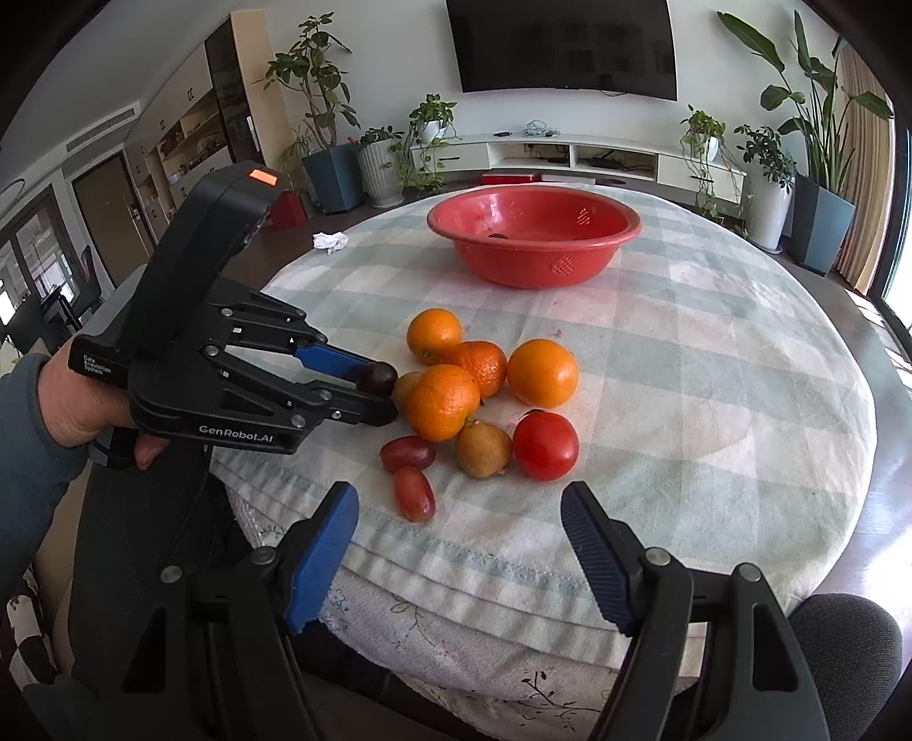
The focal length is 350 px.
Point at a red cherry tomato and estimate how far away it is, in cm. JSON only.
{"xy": [546, 443], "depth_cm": 15.2}
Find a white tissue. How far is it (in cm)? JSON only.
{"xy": [330, 243], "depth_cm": 40.9}
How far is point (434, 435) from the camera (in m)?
0.17
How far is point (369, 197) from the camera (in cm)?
236.9
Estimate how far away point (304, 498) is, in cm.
17.0
